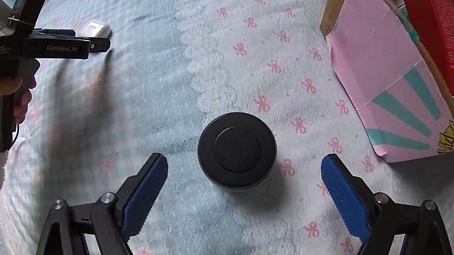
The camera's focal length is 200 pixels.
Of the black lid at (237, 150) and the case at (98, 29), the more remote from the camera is the case.
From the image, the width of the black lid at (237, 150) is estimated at 5.4 centimetres.
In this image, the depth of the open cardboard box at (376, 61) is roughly 12.8 centimetres.
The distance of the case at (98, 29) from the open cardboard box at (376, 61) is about 33.4 centimetres.
